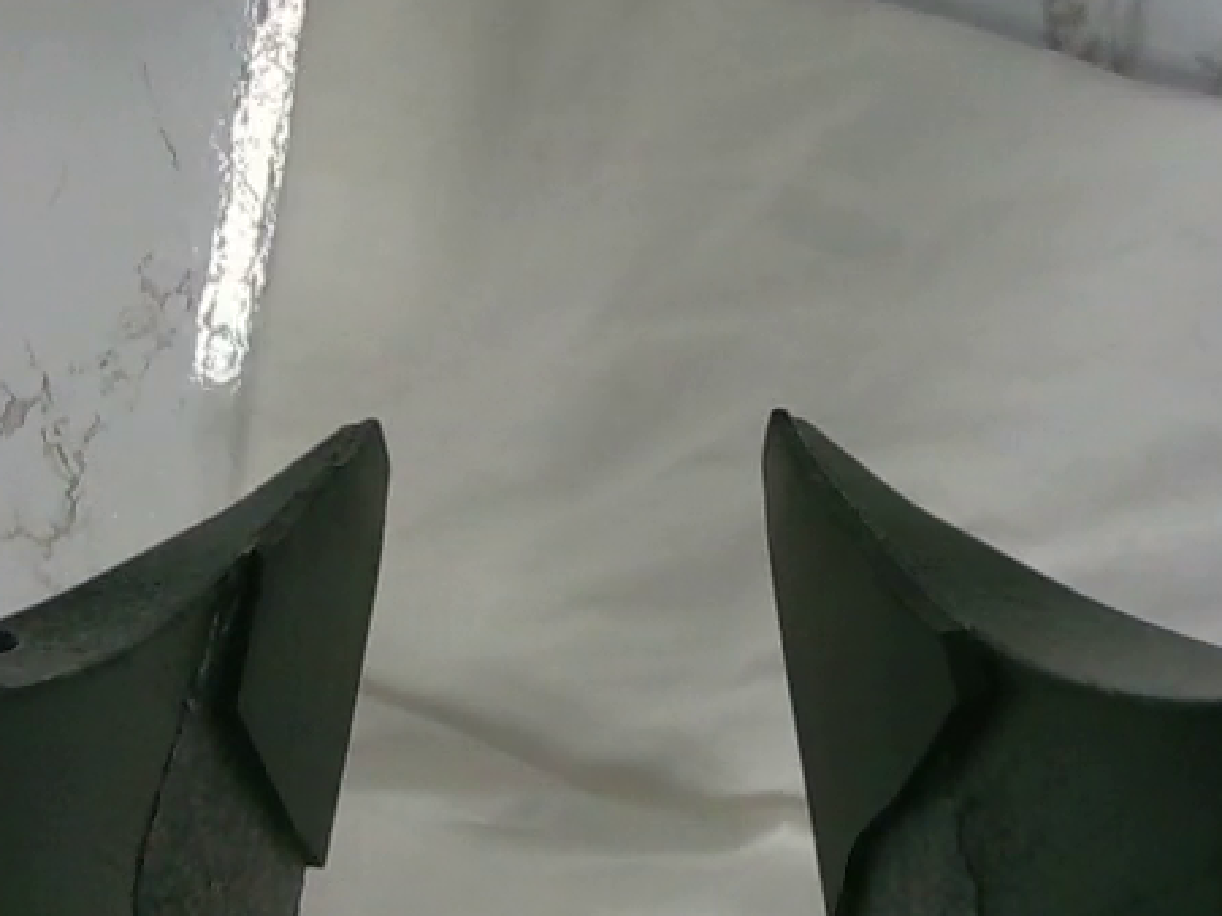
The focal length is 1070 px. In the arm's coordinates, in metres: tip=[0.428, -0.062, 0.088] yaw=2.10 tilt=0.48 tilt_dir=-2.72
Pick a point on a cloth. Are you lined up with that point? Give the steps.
Cloth: pixel (629, 191)
Spot straight below the gripper: (553, 258)
Offset right in the picture ≈ 0.016 m
Offset up in the picture ≈ 0.014 m
Picture right, in the arm's axes = (cos(yaw), sin(yaw)) = (cos(2.10), sin(2.10)) = (-0.505, 0.863)
Picture up, in the arm's axes = (-sin(yaw), cos(yaw)) = (-0.863, -0.505)
Move = offset right · picture right + offset up · picture up = 0.016 · (-0.505, 0.863) + 0.014 · (-0.863, -0.505) = (-0.020, 0.007) m
New position = tip + move = (0.428, -0.062) + (-0.020, 0.007) = (0.408, -0.055) m
Length of the move = √((-0.020)² + 0.007²) = 0.021 m
Lined up (within 0.02 m)? 0.021 ≥ 0.02, so no
